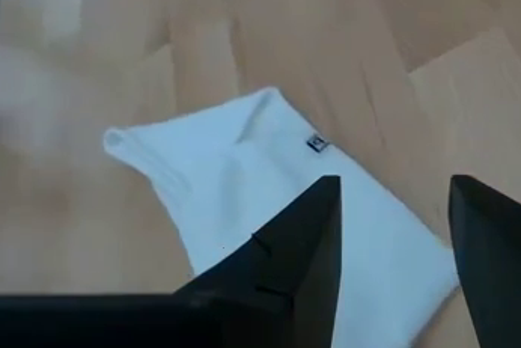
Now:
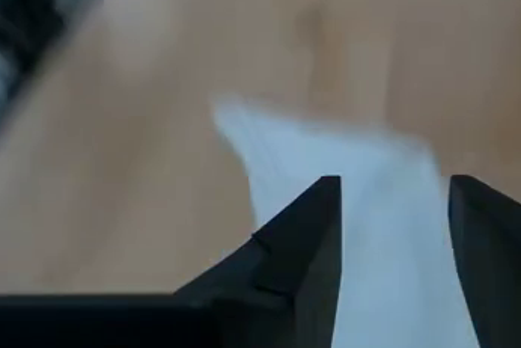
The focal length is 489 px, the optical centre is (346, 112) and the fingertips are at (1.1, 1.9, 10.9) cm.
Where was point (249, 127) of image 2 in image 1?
[135, 143]
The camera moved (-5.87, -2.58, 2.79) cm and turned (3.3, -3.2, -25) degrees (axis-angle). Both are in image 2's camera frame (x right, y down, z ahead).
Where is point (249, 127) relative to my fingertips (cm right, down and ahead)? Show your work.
In image 1: (135, 143)
Lens distortion: small
Corrected for the turn = (135, 143) rotated by (-3.3, 3.2, 25) degrees = (166, 85)
Shift in x = 166 - 249 = -83 px
Pixels from centre = 166 - 346 = -180 px
Depth = (focal length × move right - pixels from centre × move ahead) / shift = (489 × (-5.87) - (-180) × 2.79) / (-83) = (-2870.43 - (-502.2)) / (-83) = -2368.23 / (-83) = 28.5 cm
Right of the camera = (x - centre x) × depth / focal length = (249 - 346) × 28.5 / 489 = -5.7 cm
Down from the camera = (y - centre y) × depth / focal length = (127 - 112) × 28.5 / 489 = 0.9 cm
From the fingertips = (right, down, depth) - fingertips = (-5.7, 0.9, 28.5) - (1.1, 1.9, 10.9) = (-6.8, -1.0, 17.6) cm
Between the fingers? no
